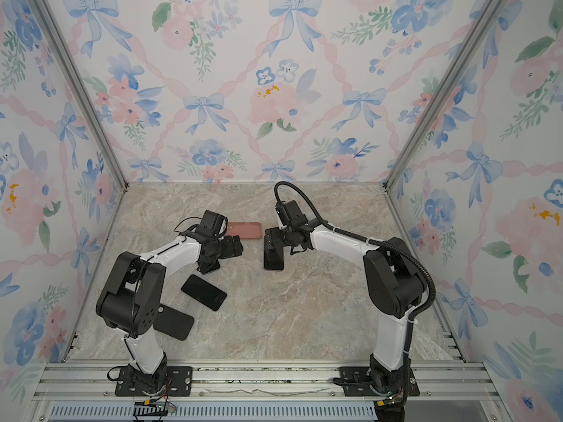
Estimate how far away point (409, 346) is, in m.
0.599
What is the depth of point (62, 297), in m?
0.845
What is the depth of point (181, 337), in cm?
83.3
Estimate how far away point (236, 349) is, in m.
0.814
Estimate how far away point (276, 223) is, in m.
1.108
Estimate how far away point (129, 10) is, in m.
0.773
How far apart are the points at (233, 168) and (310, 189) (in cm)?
35.0
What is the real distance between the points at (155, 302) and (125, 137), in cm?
80.3
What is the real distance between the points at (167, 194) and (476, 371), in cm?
119.7
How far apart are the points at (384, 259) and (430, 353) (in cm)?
50.9
